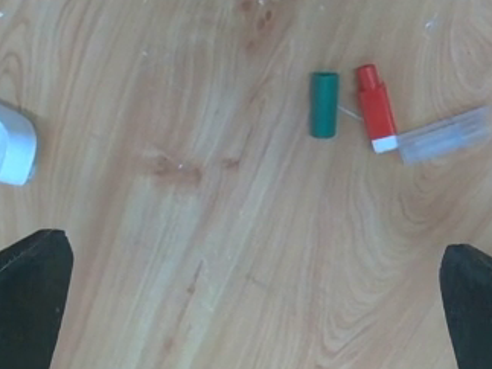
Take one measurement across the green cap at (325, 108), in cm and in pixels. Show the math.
Actual size: about 3.1 cm
Opposite edges: (325, 72), (325, 137)
Apparent size = 137 - 72 = 65 px
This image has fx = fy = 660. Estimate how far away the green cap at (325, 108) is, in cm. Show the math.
Distance from the camera = focal length * actual size / apparent size = 660 * 3.1 / 65 = 31.5 cm
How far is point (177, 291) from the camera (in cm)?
36.1
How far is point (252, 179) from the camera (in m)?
0.335
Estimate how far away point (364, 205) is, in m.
0.328
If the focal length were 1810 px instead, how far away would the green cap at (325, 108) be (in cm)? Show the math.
Distance from the camera = focal length * actual size / apparent size = 1810 * 3.1 / 65 = 86.3 cm
